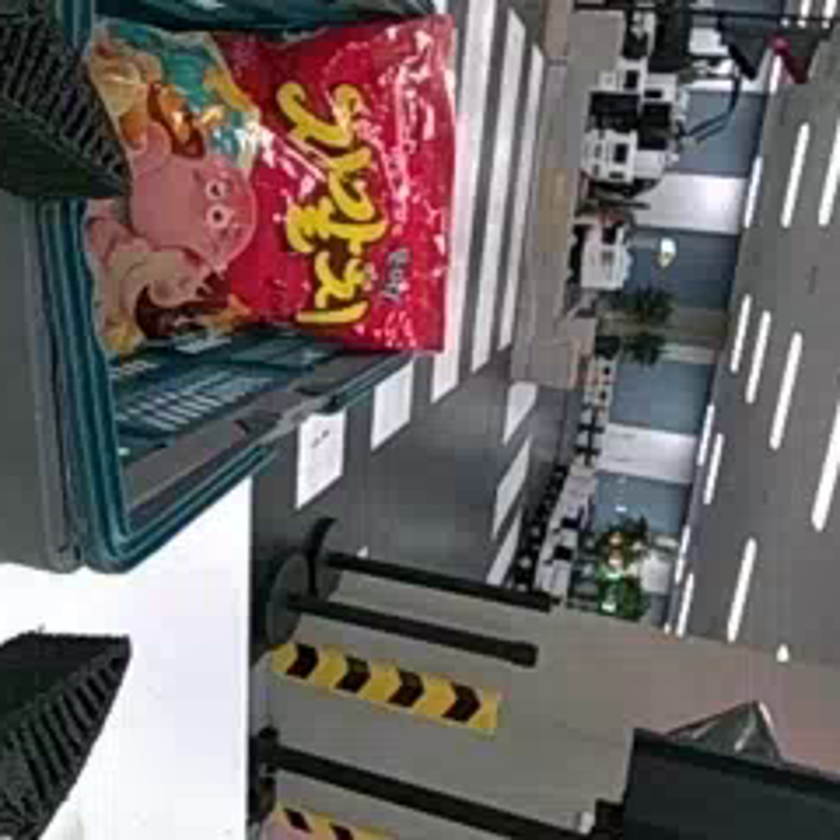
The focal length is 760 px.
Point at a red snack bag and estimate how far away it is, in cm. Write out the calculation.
Position in the image: (281, 222)
Endpoints: (270, 45), (273, 321)
Span in pixels = √((273 - 270)² + (321 - 45)²) = 276 px
True span ≈ 13.8 cm
Depth = focal length × true span / span in pixels = 760 × 13.8 / 276 = 38.0 cm
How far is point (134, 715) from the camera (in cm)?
52.4
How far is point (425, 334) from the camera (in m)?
0.451
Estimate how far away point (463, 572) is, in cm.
605.5
